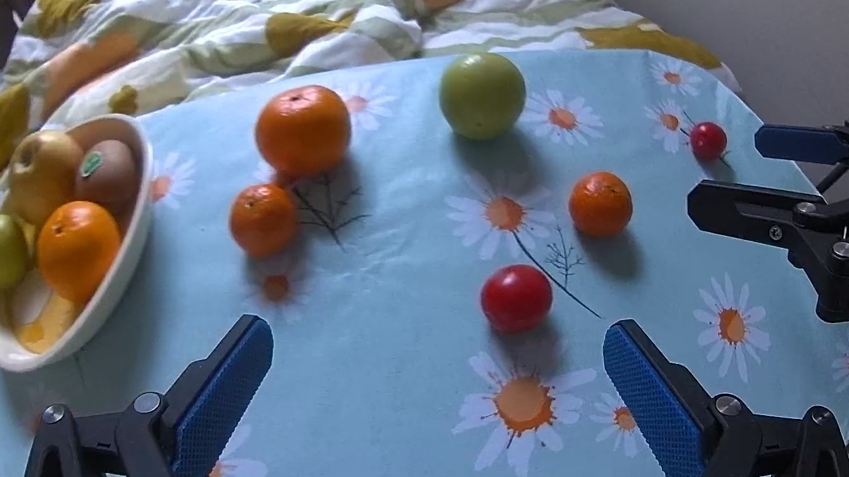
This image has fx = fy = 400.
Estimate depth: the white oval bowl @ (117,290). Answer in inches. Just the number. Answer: 6.0
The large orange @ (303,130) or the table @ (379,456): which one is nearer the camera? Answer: table
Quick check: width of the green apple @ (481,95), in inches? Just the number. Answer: 2.1
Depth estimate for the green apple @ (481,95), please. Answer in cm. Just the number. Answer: 21.7
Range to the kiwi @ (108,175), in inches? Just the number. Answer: 7.0
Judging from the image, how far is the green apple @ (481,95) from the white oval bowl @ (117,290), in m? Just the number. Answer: 0.230
